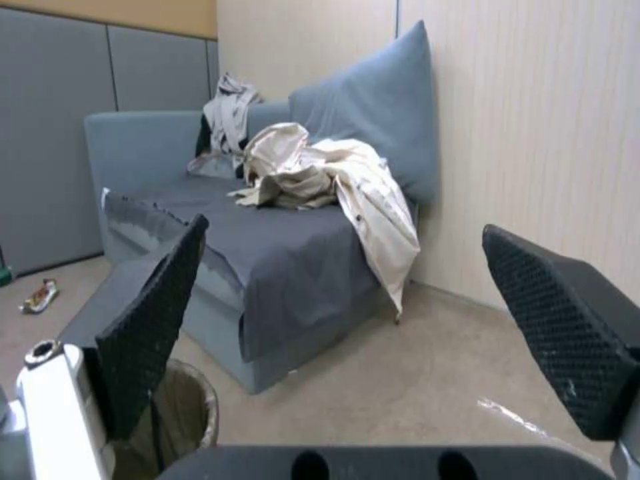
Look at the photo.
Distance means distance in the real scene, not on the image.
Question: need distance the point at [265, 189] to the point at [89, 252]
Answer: 123.3 centimeters

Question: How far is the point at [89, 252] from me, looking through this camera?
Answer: 166.5 centimeters

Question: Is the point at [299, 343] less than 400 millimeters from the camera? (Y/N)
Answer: N

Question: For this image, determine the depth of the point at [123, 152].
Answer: 154.4 centimeters

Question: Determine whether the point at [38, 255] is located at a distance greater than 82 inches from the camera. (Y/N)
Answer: N

